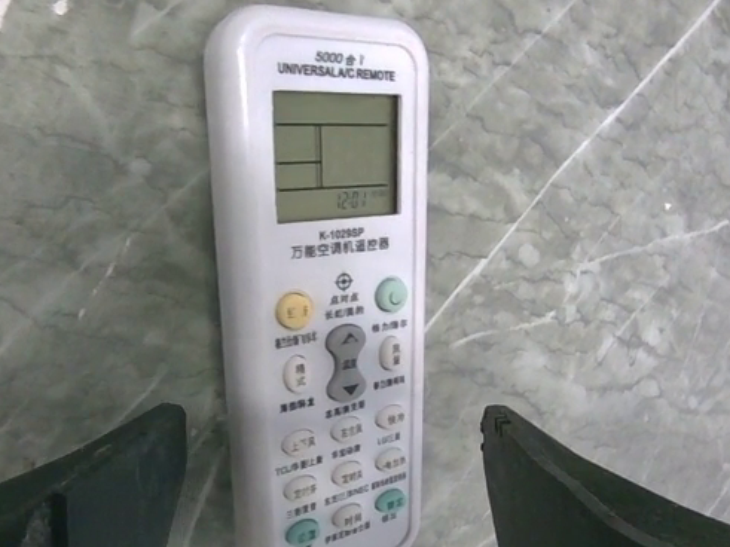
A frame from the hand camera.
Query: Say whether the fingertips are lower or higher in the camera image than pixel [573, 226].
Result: lower
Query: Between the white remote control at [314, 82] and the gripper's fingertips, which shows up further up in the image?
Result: the white remote control at [314, 82]
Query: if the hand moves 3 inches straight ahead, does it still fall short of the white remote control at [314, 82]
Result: no
